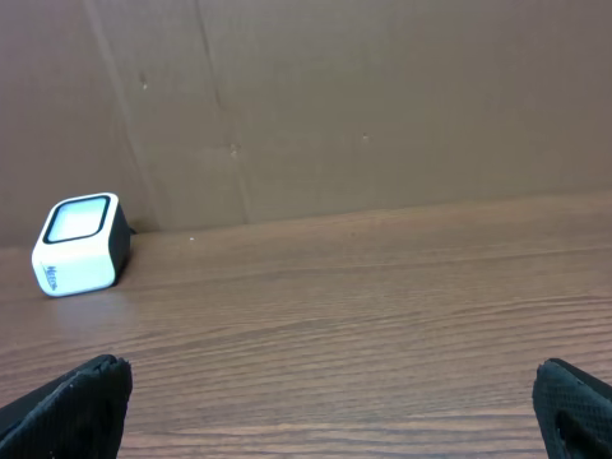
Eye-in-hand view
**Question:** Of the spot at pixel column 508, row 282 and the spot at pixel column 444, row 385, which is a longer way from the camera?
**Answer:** The spot at pixel column 508, row 282 sits farther back.

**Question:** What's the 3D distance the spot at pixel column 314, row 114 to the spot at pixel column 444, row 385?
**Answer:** Roughly 40.8 centimetres.

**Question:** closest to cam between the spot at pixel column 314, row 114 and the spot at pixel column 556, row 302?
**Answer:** The spot at pixel column 556, row 302 is nearer.

